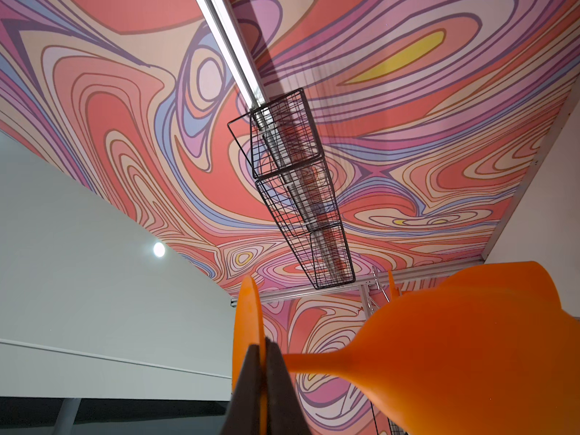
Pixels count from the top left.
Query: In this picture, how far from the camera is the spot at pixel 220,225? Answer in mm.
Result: 704 mm.
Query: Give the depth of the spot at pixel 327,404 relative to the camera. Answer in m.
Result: 0.833 m.
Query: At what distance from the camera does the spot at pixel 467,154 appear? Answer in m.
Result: 0.558 m.
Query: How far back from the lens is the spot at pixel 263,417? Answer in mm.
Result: 72 mm.
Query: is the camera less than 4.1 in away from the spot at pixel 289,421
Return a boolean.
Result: True
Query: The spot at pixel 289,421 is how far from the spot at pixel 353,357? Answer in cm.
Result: 7.3 cm.
